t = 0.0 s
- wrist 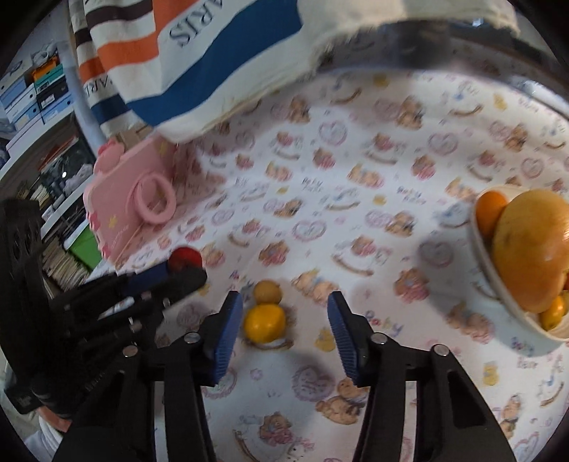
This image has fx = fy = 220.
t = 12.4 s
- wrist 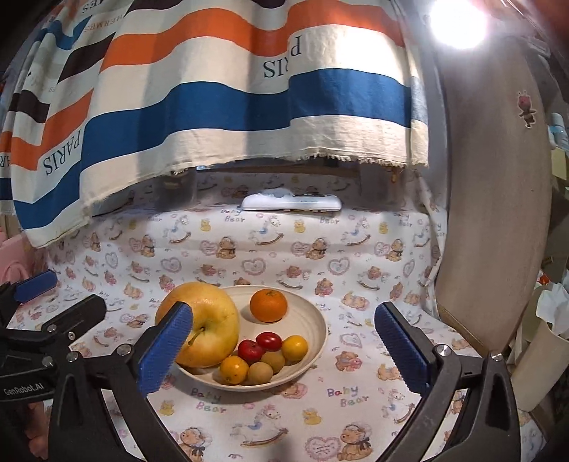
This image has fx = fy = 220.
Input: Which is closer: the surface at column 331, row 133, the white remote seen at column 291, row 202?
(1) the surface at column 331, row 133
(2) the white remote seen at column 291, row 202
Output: 1
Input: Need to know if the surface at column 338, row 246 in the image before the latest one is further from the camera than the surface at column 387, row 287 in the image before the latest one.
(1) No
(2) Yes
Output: 2
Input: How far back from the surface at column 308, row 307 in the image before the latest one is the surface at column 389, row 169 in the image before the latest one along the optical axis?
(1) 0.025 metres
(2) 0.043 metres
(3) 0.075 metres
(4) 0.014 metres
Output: 3
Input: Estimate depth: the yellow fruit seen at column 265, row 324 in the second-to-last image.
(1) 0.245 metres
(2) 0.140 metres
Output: 2
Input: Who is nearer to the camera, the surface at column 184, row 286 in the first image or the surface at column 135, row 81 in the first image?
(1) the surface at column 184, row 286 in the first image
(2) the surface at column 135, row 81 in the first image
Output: 1
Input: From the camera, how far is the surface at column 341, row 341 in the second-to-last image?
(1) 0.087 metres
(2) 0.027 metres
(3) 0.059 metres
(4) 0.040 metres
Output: 1
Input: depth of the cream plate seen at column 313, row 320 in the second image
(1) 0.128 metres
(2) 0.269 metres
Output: 2
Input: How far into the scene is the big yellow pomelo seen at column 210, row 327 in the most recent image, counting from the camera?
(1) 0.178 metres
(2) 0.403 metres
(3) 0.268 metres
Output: 1
